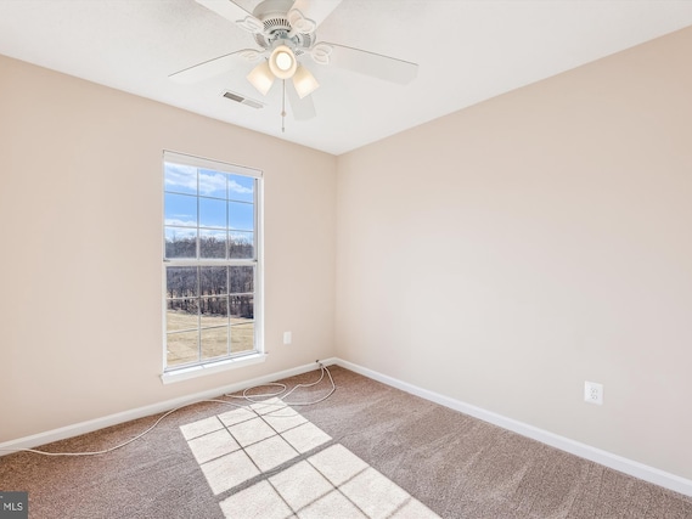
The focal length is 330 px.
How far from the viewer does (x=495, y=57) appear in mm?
1982

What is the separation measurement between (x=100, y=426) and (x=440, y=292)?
274 cm

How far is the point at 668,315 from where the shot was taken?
1825 millimetres

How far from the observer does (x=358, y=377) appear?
11.0 feet

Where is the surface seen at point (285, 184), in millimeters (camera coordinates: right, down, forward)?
(-621, -763, 3274)

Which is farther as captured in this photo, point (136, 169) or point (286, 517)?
point (136, 169)

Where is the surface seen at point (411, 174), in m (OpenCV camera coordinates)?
(0.60, -0.78, 3.01)

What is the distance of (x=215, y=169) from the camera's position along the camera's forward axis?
284 cm

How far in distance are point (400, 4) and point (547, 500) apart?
8.42 ft

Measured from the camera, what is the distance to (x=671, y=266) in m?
1.81

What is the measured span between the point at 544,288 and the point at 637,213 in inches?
25.5

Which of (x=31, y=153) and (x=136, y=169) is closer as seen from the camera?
(x=31, y=153)

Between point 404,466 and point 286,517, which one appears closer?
point 286,517

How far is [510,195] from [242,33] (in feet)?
6.59

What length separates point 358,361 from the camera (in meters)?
3.49

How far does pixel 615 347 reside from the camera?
198 cm

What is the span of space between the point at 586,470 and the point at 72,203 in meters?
3.61

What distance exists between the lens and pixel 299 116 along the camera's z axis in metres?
2.04

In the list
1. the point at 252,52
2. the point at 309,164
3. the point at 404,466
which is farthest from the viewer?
the point at 309,164

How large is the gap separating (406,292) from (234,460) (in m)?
1.89

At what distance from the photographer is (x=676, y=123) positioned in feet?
5.89

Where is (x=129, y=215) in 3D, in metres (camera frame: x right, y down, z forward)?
(-1.61, -0.33, 2.36)

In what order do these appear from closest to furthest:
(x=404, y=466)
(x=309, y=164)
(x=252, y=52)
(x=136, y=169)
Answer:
(x=252, y=52) → (x=404, y=466) → (x=136, y=169) → (x=309, y=164)
